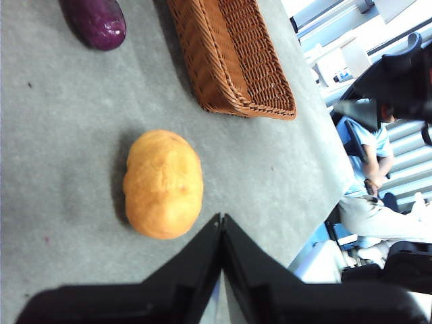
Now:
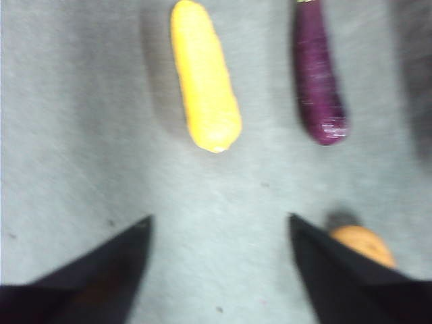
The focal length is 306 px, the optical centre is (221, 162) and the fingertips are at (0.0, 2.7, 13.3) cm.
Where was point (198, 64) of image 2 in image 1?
out of view
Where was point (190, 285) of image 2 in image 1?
out of view
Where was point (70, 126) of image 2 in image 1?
out of view
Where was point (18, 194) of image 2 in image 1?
out of view
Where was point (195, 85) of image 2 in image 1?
out of view
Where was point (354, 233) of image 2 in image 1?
[160, 134]
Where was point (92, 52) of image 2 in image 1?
out of view
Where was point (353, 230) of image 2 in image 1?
[158, 132]
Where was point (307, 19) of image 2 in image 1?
out of view
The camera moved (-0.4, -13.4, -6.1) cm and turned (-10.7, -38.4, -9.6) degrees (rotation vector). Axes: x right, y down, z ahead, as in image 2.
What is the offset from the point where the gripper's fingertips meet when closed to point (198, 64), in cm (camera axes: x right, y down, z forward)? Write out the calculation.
Match in image 1: out of view, so can't triangulate
Depth by eye ≈ 26.4 cm
Right of the camera = (x − centre x) × depth ÷ focal length = (198 − 221) × 26.4 ÷ 306 = -2.0 cm
Down from the camera = (y − centre y) × depth ÷ focal length = (64 − 162) × 26.4 ÷ 306 = -8.5 cm
From the fingertips = (right, down, depth) − fingertips = (-2.0, -8.5, 26.4) − (0.0, 2.7, 13.3) = (-2.0, -11.2, 13.1) cm
Would the fingertips close on that exact spot? no
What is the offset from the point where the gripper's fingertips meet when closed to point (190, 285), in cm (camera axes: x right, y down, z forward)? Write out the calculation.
Match in image 1: out of view, so can't triangulate
Depth by eye ≈ 27.8 cm
Right of the camera = (x − centre x) × depth ÷ focal length = (190 − 221) × 27.8 ÷ 306 = -2.8 cm
Down from the camera = (y − centre y) × depth ÷ focal length = (285 − 162) × 27.8 ÷ 306 = 11.2 cm
From the fingertips = (right, down, depth) − fingertips = (-2.8, 11.2, 27.8) − (0.0, 2.7, 13.3) = (-2.8, 8.5, 14.5) cm
Would the fingertips close on that exact spot? no
